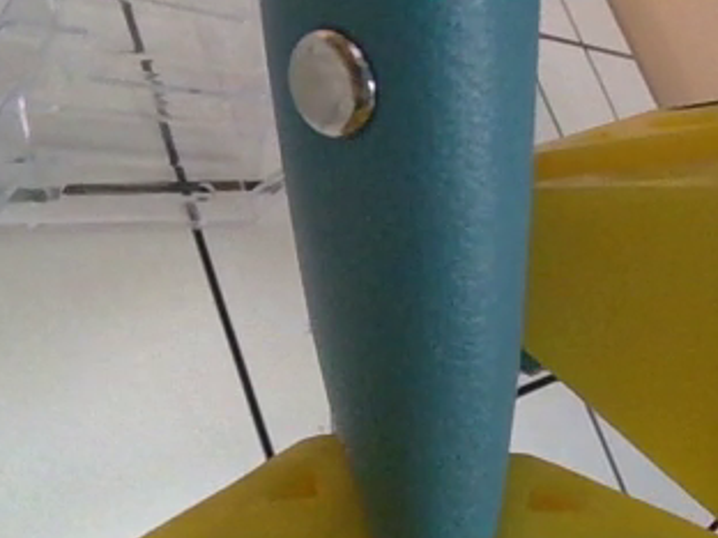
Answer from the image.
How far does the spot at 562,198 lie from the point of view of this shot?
9.3 centimetres.
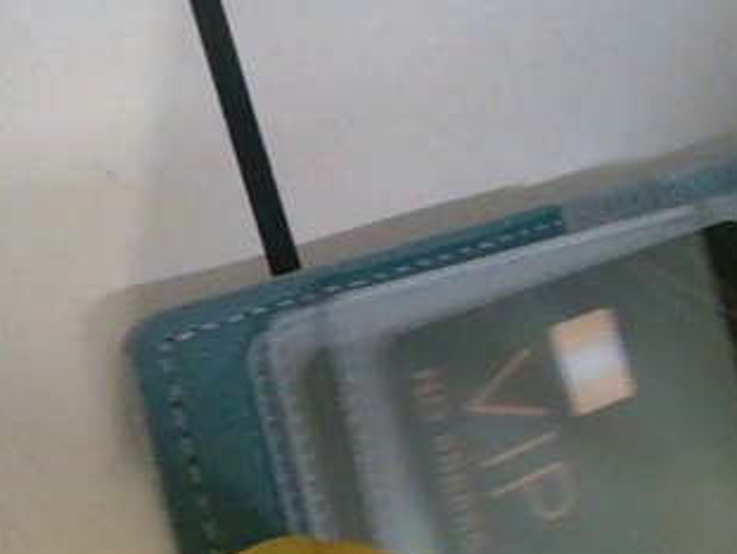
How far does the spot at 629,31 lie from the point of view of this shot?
13.7 centimetres.
